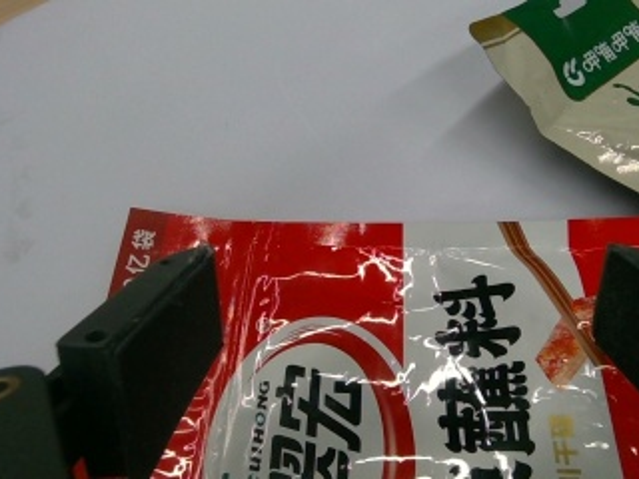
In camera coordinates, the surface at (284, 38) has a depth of 24.2 centimetres.
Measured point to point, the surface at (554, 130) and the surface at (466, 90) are 5.8 centimetres apart.
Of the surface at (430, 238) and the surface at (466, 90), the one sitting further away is the surface at (466, 90).
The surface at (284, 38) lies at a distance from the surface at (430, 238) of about 15.3 centimetres.
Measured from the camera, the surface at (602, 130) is 15.0 centimetres away.
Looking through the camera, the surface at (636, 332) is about 7.8 centimetres away.
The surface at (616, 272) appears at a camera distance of 8.2 centimetres.
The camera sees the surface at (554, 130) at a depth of 15.4 centimetres.
